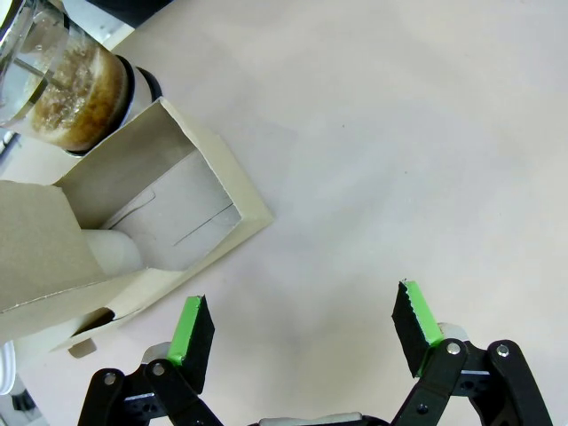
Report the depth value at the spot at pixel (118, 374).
3.3in

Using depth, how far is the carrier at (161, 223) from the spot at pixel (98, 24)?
10.2in

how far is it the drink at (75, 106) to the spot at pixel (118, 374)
6.6in

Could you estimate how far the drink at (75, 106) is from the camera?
6.6in

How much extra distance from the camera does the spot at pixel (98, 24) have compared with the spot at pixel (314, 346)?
2.1in

